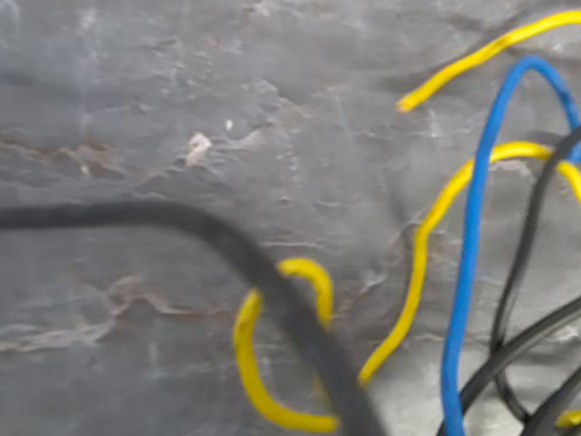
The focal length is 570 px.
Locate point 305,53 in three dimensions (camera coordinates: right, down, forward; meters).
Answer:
(0.004, -0.034, 0.130)

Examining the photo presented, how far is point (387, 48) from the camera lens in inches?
5.16

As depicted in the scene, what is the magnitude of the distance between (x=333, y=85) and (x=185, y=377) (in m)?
0.063

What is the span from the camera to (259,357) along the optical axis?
0.425 feet

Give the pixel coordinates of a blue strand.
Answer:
(459,300)

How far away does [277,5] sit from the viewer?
0.129 m

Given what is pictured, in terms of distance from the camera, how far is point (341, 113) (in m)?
0.130

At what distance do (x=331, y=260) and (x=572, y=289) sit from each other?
0.062 m

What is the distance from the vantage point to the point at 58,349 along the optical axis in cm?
12.7

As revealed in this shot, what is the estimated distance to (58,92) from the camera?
0.126m

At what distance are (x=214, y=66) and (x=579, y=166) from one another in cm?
9.0

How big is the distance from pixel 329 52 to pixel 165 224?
4.7cm

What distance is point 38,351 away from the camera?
0.126 metres

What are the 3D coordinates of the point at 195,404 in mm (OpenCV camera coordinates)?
(-16, 34, 129)

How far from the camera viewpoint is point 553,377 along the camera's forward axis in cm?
13.5
